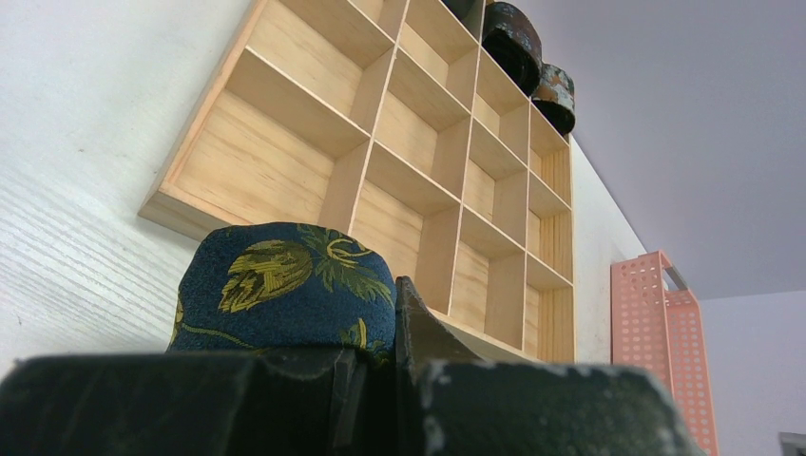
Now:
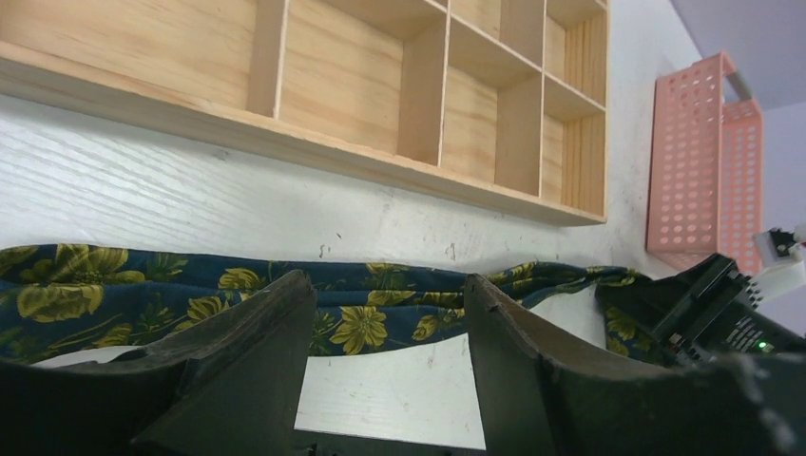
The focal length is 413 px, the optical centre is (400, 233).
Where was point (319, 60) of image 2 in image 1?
[364, 223]
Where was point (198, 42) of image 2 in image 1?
[286, 202]
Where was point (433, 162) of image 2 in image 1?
[444, 312]
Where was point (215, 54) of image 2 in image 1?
[296, 211]
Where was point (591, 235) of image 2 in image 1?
hidden
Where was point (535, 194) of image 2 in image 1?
[519, 348]
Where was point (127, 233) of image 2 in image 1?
hidden
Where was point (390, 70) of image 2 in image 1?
[412, 237]
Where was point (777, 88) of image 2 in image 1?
[708, 283]
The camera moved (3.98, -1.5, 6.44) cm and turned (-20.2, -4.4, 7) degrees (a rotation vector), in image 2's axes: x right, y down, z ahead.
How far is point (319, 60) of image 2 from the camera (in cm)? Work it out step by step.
Match in image 1: (364, 223)
Lens distortion: small
Without the rotation = (364, 223) rotated by (20.2, 4.4, -7) degrees = (384, 73)
Parallax in x = 384 − 319 = 65 px
Pixels from centre = 384 − 400 = -16 px
Depth = (focal length × move right − pixels from centre × move ahead) / parallax = (413 × 3.98 − (-16) × 6.44) / 65 = (1643.74 − (-103.04)) / 65 = 1746.78 / 65 = 26.9 cm
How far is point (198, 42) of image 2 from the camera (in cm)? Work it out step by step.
Match in image 1: (286, 202)
Lens distortion: small
Without the rotation = (286, 202) rotated by (20.2, 4.4, -7) degrees = (299, 61)
Parallax in x = 299 − 198 = 101 px
Pixels from centre = 299 − 400 = -101 px
Depth = (focal length × move right − pixels from centre × move ahead) / parallax = (413 × 3.98 − (-101) × 6.44) / 101 = (1643.74 − (-650.44)) / 101 = 2294.18 / 101 = 22.7 cm
